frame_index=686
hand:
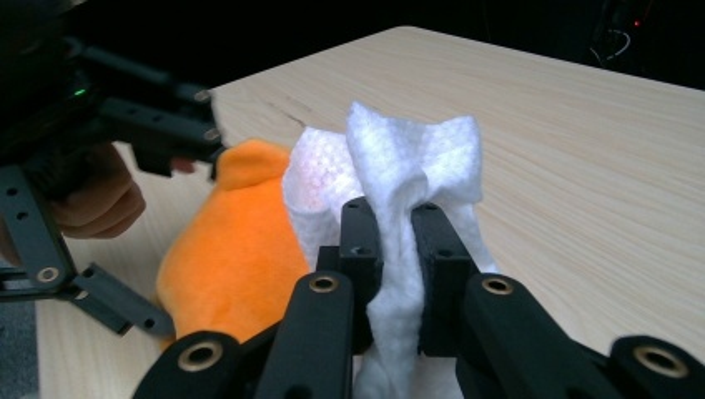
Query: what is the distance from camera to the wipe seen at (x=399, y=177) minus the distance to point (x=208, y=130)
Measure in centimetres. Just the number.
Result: -6.8
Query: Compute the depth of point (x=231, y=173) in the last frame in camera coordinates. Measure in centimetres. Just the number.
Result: 15.6
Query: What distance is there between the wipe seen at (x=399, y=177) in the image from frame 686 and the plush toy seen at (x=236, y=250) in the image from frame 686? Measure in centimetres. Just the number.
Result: 7.9
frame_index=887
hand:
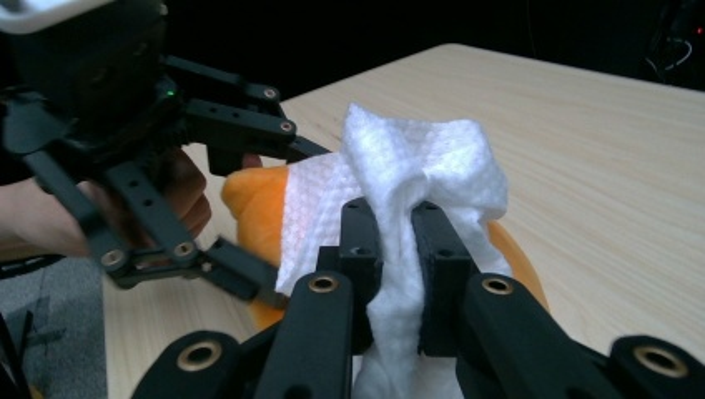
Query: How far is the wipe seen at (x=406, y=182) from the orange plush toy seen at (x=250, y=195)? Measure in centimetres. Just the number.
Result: 8.1
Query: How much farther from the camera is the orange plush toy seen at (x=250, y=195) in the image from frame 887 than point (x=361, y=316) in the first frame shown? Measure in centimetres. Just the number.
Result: 7.3
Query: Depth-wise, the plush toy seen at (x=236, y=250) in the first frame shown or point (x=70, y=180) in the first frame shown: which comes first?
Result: plush toy seen at (x=236, y=250) in the first frame shown
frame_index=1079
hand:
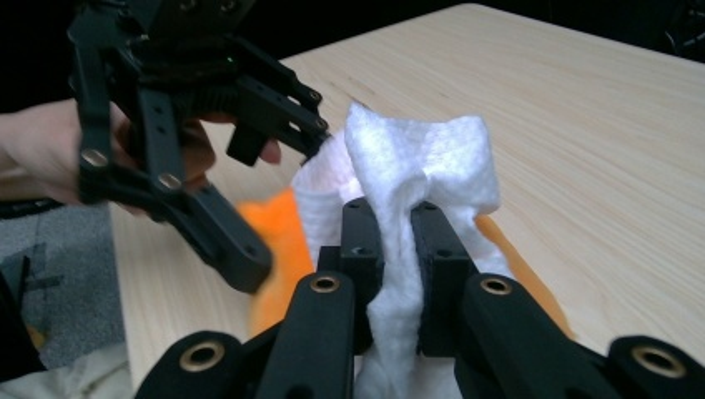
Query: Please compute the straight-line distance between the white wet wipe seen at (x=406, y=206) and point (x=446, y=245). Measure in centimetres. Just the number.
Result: 1.9
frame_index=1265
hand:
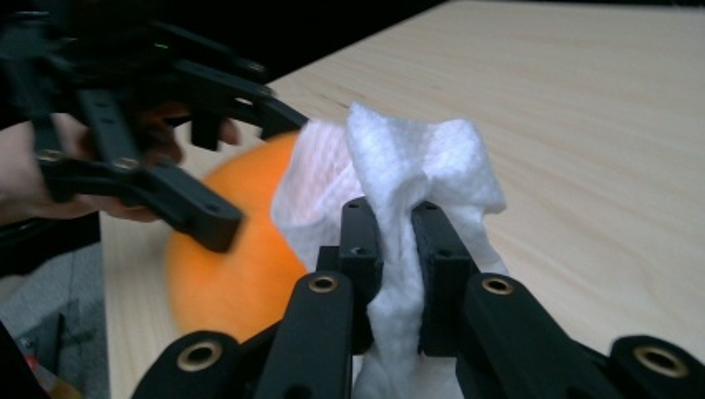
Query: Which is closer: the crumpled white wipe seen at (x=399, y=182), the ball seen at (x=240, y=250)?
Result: crumpled white wipe
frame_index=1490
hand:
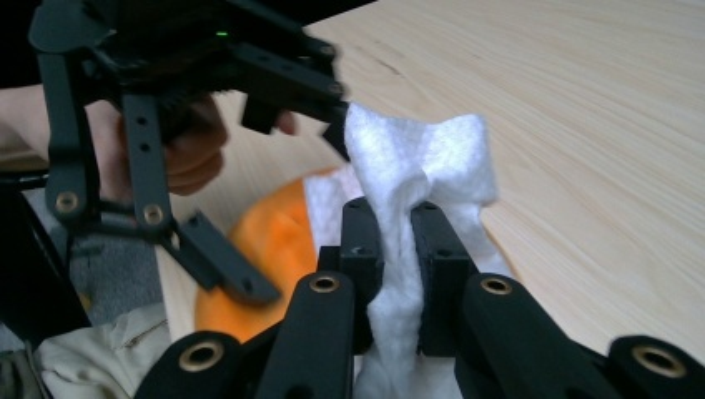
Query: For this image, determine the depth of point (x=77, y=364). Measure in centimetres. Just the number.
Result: 30.7
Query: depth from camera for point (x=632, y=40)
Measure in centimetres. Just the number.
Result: 35.5
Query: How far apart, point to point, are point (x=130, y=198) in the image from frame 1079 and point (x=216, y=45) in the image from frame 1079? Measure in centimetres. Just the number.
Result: 9.1
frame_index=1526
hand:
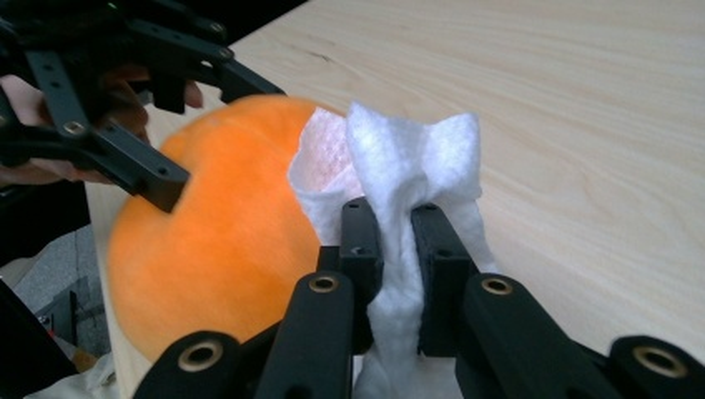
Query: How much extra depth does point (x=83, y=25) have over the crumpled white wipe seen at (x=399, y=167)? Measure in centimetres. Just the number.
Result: 6.9
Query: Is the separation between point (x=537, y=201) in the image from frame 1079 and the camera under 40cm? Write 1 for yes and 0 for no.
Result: 1
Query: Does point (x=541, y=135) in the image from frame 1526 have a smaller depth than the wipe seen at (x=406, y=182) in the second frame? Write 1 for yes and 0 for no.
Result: 0
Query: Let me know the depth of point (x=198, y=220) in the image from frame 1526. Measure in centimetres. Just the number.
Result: 12.9
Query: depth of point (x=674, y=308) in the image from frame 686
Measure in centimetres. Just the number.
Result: 19.8
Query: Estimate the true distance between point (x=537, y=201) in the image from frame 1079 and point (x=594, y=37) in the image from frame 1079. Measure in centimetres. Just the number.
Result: 34.6
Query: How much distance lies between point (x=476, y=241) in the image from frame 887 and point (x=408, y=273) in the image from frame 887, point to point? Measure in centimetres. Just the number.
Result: 3.0
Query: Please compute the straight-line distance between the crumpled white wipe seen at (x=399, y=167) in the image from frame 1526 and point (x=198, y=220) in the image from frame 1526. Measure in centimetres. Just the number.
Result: 7.8
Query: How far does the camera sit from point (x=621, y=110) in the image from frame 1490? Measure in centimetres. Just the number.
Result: 28.6
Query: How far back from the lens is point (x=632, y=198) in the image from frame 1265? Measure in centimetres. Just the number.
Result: 21.0
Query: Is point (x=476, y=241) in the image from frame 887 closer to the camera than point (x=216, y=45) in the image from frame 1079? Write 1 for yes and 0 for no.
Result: 1
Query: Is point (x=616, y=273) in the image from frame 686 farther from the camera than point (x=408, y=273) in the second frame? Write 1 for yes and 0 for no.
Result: 1
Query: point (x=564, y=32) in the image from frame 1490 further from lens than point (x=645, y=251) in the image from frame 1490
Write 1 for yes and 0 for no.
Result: 1
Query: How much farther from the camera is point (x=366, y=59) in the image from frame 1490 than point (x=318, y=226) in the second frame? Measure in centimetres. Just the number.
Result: 29.3
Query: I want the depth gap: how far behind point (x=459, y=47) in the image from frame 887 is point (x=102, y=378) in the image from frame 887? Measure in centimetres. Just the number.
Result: 36.3
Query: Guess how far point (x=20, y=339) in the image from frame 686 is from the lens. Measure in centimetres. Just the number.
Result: 103.0
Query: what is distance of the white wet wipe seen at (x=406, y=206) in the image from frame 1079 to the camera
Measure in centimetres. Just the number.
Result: 9.3
